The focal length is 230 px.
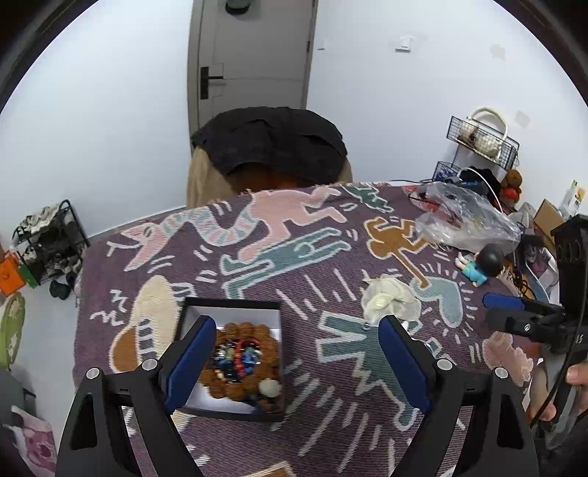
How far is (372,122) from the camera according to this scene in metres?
1.032

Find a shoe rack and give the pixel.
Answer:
(48, 242)

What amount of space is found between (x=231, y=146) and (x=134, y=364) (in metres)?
0.528

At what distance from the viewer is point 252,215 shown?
1.364 ft

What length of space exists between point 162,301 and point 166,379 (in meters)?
0.247

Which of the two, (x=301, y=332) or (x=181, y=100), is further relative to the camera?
(x=181, y=100)

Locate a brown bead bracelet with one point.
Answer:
(241, 361)

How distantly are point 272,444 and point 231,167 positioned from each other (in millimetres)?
558

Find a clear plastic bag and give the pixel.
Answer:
(463,220)

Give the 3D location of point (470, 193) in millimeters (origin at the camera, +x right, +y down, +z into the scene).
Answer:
(412, -146, 402)

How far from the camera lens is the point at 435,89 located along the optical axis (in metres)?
0.638

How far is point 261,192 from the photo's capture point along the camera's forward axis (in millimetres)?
434

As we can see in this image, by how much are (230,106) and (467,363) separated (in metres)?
1.707

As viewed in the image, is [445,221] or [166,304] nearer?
[166,304]

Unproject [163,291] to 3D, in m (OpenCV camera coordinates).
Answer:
(-0.189, 0.052, 0.281)

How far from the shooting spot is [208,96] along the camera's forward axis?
1.128 meters

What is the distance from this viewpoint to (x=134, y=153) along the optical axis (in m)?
1.115

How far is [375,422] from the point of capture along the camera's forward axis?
18.1 centimetres

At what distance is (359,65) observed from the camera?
91.3 centimetres

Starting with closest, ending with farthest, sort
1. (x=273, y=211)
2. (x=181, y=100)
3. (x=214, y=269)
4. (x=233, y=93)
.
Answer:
(x=214, y=269)
(x=273, y=211)
(x=181, y=100)
(x=233, y=93)

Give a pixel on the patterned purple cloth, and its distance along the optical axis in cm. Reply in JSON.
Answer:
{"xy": [294, 257], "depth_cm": 35.6}
